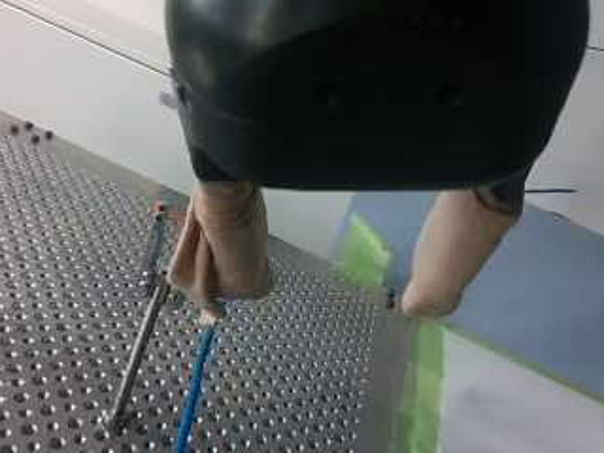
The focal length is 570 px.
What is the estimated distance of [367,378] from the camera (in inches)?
21.87

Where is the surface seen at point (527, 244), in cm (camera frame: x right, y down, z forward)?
(40.6, 3.2, 102.8)

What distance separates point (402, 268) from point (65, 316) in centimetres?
51.3

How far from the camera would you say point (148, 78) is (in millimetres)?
1186

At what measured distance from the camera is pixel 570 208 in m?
1.328

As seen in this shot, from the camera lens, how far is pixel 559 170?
4.255 feet

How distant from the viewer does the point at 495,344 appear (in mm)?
754

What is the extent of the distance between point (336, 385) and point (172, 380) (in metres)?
0.154

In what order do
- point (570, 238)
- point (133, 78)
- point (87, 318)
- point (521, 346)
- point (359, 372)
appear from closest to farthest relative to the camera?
point (87, 318) < point (359, 372) < point (521, 346) < point (570, 238) < point (133, 78)

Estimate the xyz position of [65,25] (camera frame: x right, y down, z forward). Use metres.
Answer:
(-0.475, -0.403, 1.179)

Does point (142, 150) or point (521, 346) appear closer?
point (521, 346)

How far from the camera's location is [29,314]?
45.8cm

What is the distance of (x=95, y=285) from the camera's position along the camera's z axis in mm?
526

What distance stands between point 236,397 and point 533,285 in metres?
0.627

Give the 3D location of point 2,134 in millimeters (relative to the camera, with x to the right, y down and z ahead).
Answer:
(-371, -113, 725)

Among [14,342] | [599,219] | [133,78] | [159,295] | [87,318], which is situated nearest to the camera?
[159,295]

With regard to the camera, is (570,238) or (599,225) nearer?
(570,238)

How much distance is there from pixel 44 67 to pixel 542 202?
1.127m

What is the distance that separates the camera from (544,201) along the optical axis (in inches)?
52.22

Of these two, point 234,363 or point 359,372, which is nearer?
point 234,363

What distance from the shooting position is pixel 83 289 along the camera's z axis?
0.512m

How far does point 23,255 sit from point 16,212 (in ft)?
0.253

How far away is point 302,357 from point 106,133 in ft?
2.838
